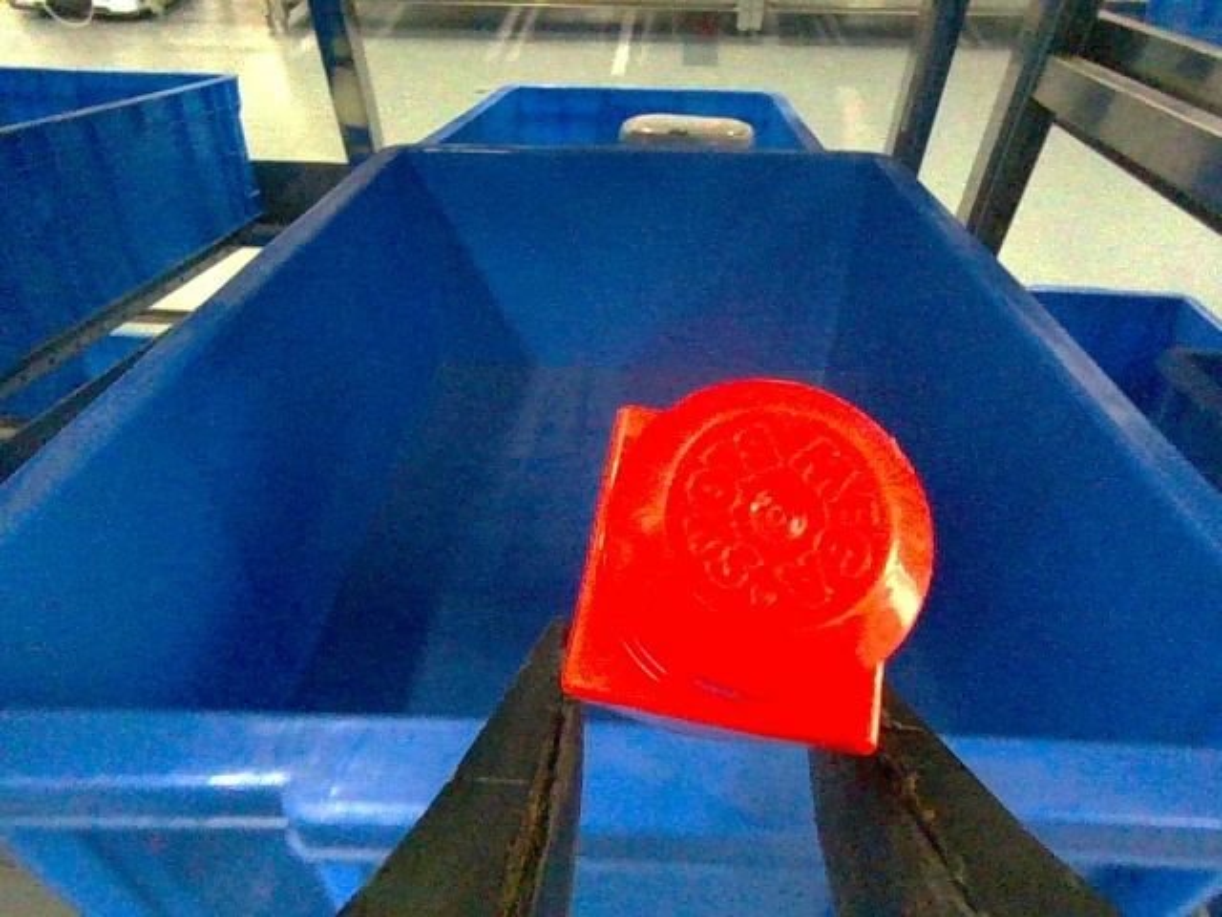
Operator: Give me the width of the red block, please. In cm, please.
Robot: 3
